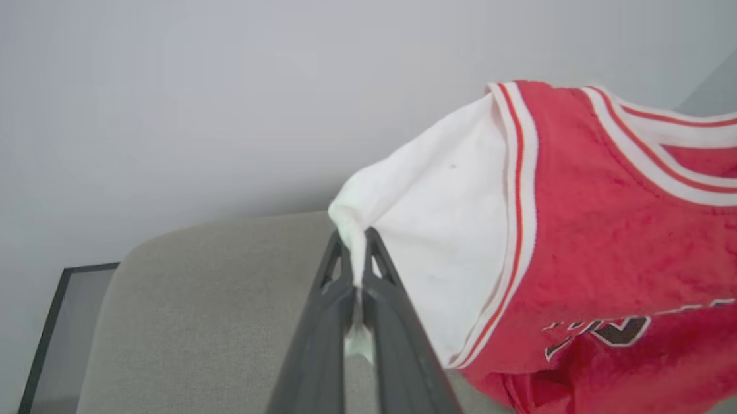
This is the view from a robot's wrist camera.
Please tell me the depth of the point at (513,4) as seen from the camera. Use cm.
roughly 36.3 centimeters

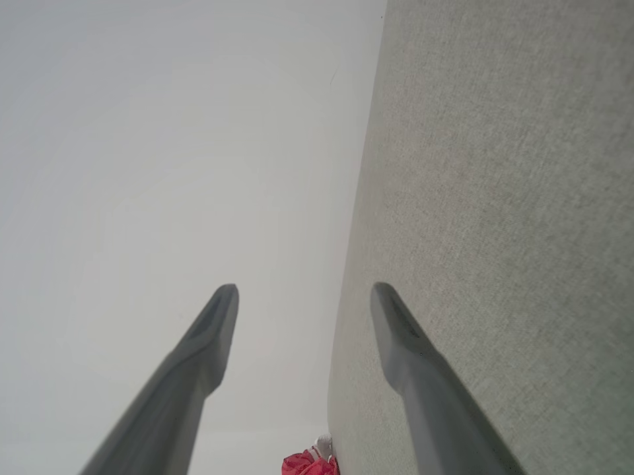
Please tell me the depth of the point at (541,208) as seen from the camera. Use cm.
roughly 13.5 centimeters

